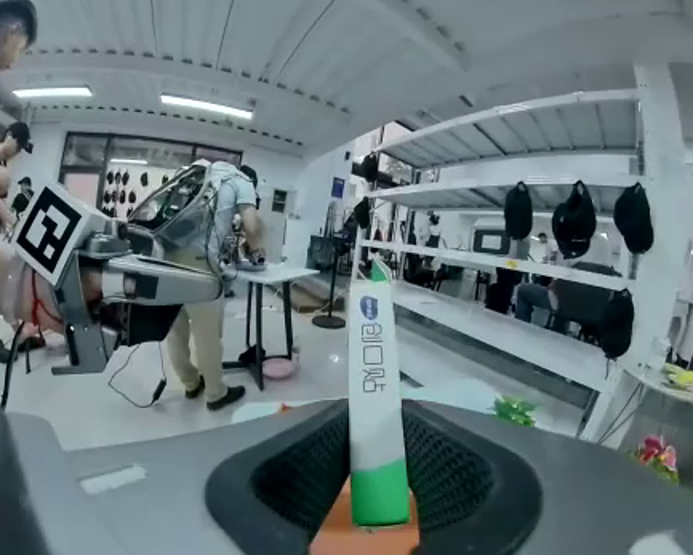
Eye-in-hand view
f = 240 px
(1) Work out how far the surface at x=485, y=197 is from the camera's viewpoint.
Solution: The estimated depth of the surface at x=485, y=197 from the camera is 1.38 metres.
(2) Work out how far the surface at x=488, y=184 is from the camera's viewpoint.
Solution: The estimated depth of the surface at x=488, y=184 from the camera is 1.10 metres.
(3) Work out how far the surface at x=538, y=194 is from the camera's viewpoint.
Solution: The estimated depth of the surface at x=538, y=194 from the camera is 0.99 metres.
(4) Work out how far the surface at x=356, y=128 is from the camera's viewpoint.
Solution: The estimated depth of the surface at x=356, y=128 from the camera is 3.22 metres.
(5) Work out how far the surface at x=303, y=87 is from the camera's viewpoint.
Solution: The estimated depth of the surface at x=303, y=87 from the camera is 2.55 metres.
(6) Work out how far the surface at x=375, y=117 is from the camera's viewpoint.
Solution: The estimated depth of the surface at x=375, y=117 from the camera is 2.82 metres.
